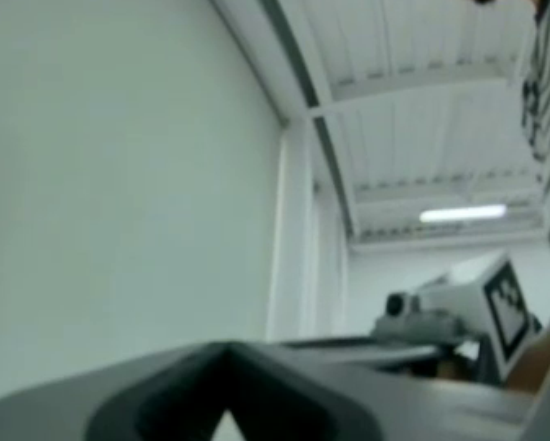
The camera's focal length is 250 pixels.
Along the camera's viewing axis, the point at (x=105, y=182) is 44.5 centimetres out.
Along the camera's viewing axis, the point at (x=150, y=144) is 58.3 centimetres out.
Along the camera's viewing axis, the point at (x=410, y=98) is 186.4 centimetres out.
